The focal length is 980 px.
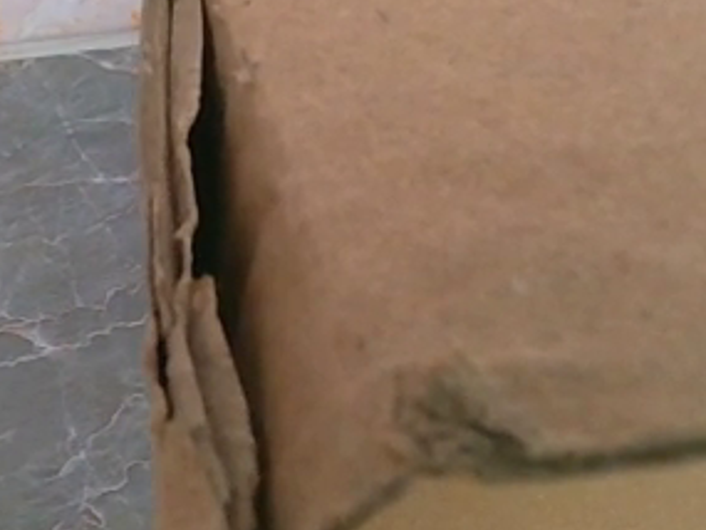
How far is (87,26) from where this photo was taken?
0.319 metres

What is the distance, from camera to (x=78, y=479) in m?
0.218

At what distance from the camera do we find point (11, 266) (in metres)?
0.248

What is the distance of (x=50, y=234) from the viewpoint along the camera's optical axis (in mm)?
255

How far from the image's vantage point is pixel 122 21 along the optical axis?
1.060 ft

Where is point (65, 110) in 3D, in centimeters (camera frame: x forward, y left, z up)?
(28.0, 8.5, 4.6)

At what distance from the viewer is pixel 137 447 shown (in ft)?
0.737

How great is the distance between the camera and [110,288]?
248mm

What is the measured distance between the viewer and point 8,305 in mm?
241

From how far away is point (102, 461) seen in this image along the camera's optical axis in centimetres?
22.1
